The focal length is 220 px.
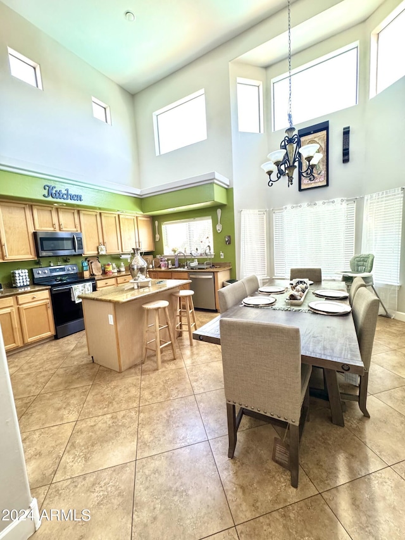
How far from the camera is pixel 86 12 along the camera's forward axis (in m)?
3.60

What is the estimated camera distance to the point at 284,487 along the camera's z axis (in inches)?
50.0

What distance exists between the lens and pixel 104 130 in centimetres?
494

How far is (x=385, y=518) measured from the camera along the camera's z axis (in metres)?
1.10

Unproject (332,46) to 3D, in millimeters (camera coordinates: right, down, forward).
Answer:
(2407, -4134, 4031)

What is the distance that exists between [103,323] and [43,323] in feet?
5.19

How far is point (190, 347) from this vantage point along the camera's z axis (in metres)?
3.14

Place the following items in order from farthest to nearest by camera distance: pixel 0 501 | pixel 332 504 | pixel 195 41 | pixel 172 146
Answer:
pixel 172 146 > pixel 195 41 > pixel 332 504 > pixel 0 501

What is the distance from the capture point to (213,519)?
114 cm

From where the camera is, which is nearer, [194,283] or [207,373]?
[207,373]

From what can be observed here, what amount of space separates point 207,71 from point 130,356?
19.0 ft

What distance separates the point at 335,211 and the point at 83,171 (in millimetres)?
5117

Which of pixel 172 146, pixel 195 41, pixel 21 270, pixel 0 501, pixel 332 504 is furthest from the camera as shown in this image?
pixel 172 146

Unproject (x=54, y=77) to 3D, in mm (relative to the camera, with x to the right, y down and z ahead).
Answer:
(-2744, -3557, 4027)

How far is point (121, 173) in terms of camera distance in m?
5.33

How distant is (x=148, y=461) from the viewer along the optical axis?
4.86ft

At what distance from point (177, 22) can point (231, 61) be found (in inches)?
47.2

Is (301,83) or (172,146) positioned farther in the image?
(172,146)

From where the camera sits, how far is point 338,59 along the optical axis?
4.10m

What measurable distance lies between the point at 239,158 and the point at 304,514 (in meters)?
5.10

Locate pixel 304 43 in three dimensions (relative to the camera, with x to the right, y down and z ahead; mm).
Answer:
(1934, -4302, 4148)

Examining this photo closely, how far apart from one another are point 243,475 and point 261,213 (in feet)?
14.9

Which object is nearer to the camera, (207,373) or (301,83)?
(207,373)
